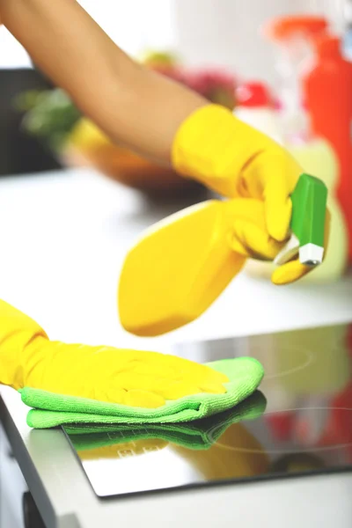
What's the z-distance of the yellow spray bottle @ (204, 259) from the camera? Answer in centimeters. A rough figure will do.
approximately 118 centimeters
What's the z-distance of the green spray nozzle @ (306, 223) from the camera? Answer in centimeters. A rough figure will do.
approximately 111 centimeters
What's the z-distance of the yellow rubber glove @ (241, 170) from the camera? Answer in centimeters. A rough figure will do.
approximately 123 centimeters
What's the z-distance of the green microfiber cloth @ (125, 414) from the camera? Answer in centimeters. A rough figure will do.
approximately 105 centimeters
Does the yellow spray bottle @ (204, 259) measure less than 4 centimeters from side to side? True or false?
false
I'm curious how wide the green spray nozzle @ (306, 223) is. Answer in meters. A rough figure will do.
approximately 0.03 meters
